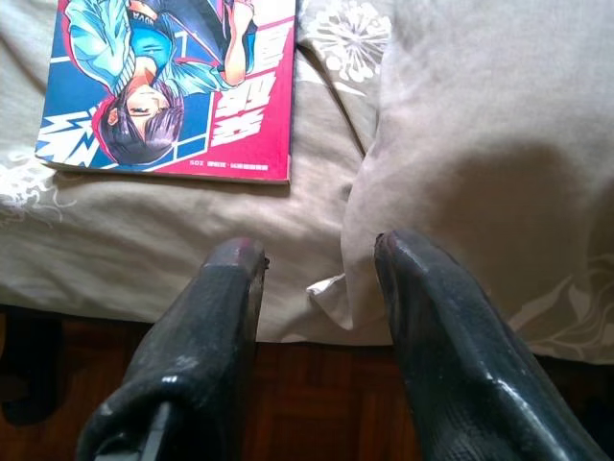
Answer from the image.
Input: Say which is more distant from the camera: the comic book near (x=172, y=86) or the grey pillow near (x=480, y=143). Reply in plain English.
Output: Out of the comic book near (x=172, y=86) and the grey pillow near (x=480, y=143), the one further from the camera is the comic book.
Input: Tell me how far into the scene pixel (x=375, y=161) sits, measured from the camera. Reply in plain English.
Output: The depth of pixel (x=375, y=161) is 201 mm.
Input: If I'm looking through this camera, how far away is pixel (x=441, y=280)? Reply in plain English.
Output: The range from the camera to pixel (x=441, y=280) is 69 mm.
